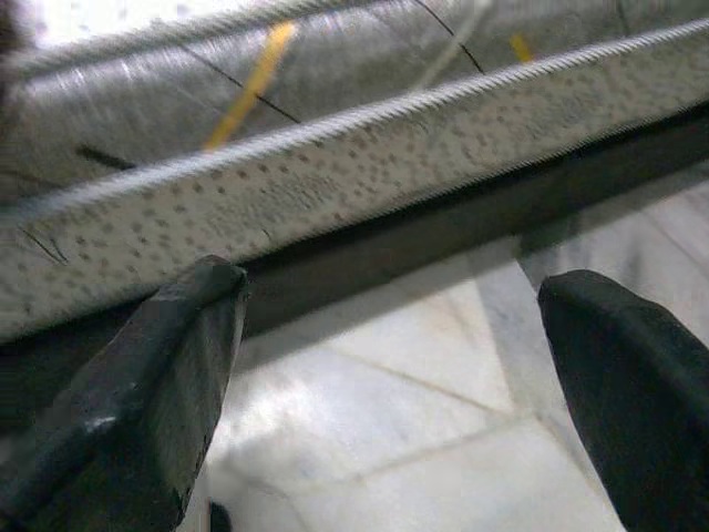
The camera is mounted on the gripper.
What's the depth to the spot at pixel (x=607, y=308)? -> The distance from the camera to the spot at pixel (x=607, y=308) is 3.0 in.
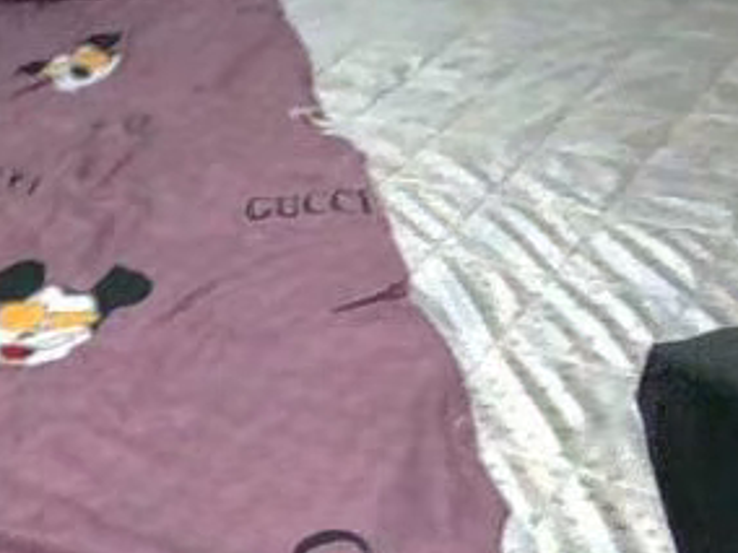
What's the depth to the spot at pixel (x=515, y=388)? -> The distance from the camera to the spot at pixel (x=515, y=388) is 27.9 in.
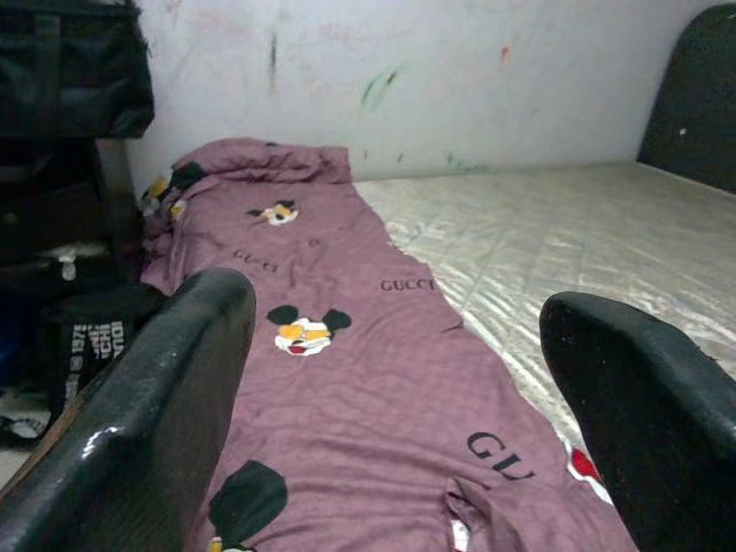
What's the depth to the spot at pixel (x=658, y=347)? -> The distance from the camera to the spot at pixel (x=658, y=347) is 2.8 in.
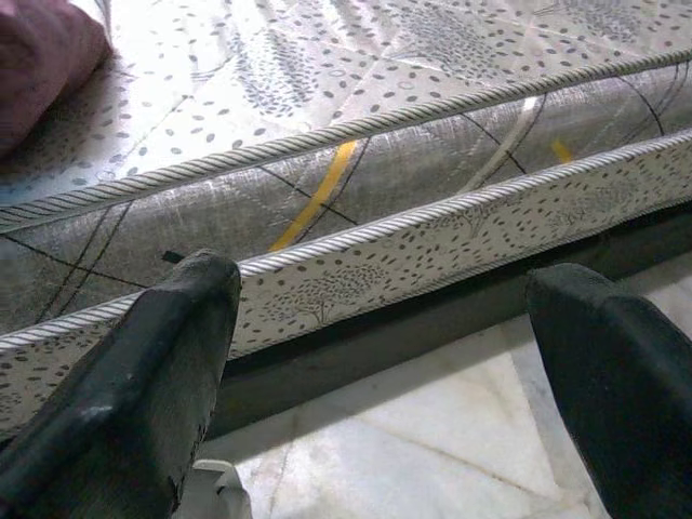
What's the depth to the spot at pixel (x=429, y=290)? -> The distance from the camera to the spot at pixel (x=429, y=290) is 18.2 in.
